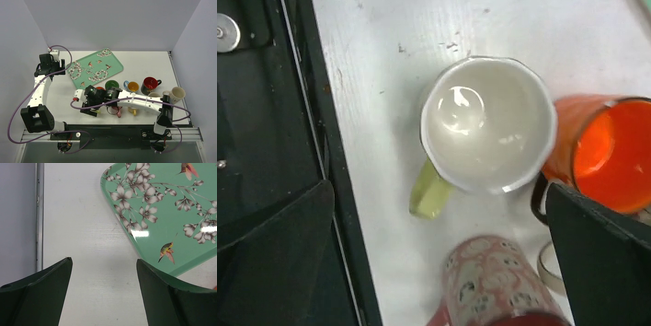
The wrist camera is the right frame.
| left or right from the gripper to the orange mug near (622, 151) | right |
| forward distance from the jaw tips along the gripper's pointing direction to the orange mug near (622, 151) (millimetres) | 120 |
